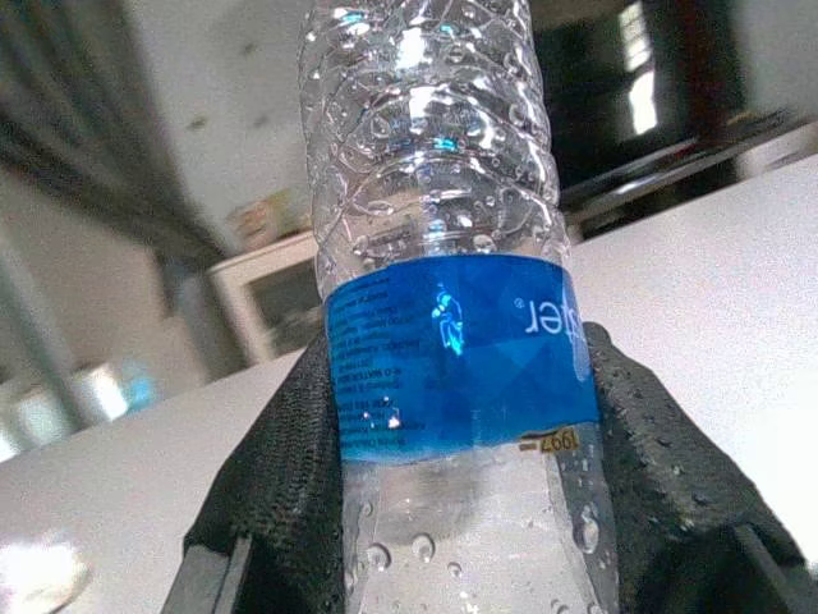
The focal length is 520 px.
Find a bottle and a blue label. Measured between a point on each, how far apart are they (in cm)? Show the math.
Bottle: at (478, 504), depth ≈ 6.8 cm
Blue label: at (458, 352), depth ≈ 6.9 cm
Gap in the image plane ≈ 2.0 cm
Depth gap = 6.9 − 6.8 = 0.1 cm
Straight-line distance = √(gap in the image plane² + depth gap²) = √(2.0² + 0.1²) = 2.0 cm
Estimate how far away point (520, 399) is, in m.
0.07
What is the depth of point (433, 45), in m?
0.09
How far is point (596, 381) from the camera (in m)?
0.08
